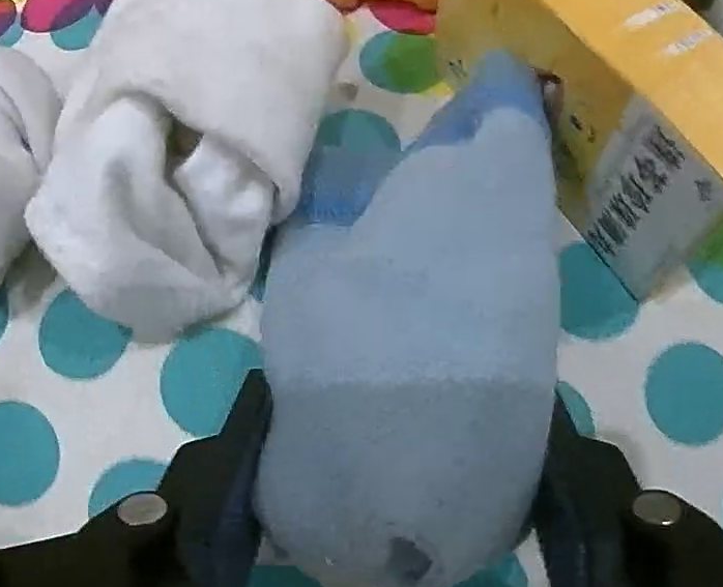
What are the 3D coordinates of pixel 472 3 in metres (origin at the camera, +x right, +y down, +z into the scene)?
(0.024, -0.064, 0.130)

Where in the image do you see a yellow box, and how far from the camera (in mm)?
[622,61], 104 mm

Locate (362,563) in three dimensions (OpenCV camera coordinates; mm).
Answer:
(0, 40, 88)

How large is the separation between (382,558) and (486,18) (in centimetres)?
11.0

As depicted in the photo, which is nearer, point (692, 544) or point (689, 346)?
point (692, 544)

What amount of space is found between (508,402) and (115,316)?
0.076m

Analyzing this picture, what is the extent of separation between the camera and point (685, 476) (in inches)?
4.89

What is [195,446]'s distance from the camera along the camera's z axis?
96 millimetres

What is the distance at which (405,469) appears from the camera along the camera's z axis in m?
0.089

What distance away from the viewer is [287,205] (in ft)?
0.421

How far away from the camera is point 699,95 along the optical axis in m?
0.101

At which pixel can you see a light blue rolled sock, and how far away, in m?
(414, 310), 0.101 m

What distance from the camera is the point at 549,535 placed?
8.8cm

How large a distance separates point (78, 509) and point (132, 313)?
4.6cm

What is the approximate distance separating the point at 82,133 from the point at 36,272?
0.174ft

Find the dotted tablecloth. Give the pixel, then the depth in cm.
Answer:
(73, 413), 13.1 cm

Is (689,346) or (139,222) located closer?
(139,222)

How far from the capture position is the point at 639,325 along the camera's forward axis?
0.138 meters

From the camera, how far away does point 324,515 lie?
90 mm

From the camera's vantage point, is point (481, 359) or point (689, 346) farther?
point (689, 346)
